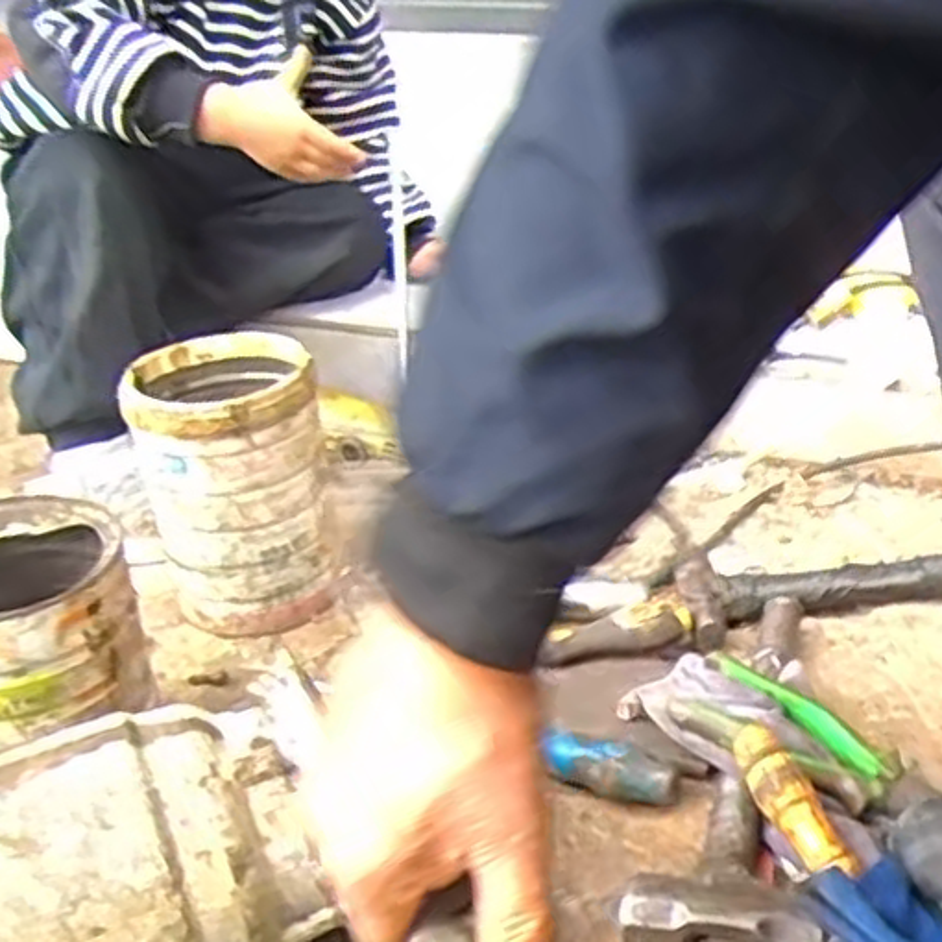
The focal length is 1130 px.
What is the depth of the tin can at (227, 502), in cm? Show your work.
Endpoints: (207, 335), (258, 635)
Physical span ≈ 22.7 cm
Span in pixels = √((258 - 207)² + (635 - 335)²) = 304 px
Distance = focal length × physical span / span in pixels = 1130 × 22.7 / 304 = 84.4 cm
